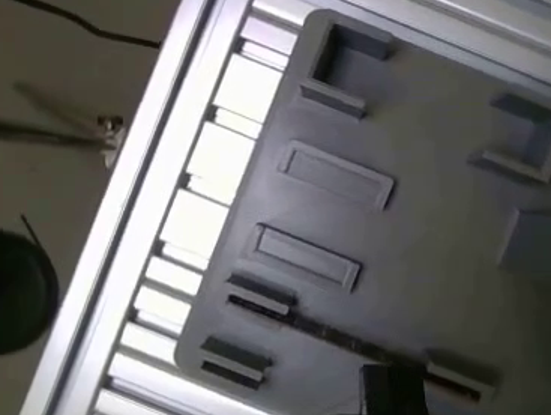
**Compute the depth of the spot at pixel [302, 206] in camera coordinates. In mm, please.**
Approximately 313 mm.

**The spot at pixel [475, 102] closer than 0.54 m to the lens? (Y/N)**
Y.

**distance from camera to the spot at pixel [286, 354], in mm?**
Approximately 316 mm.

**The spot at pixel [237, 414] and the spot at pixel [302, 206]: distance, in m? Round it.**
Approximately 0.12 m.

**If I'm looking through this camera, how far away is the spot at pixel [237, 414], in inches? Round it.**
Approximately 13 in.

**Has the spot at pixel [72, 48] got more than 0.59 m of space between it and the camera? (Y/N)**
Y.

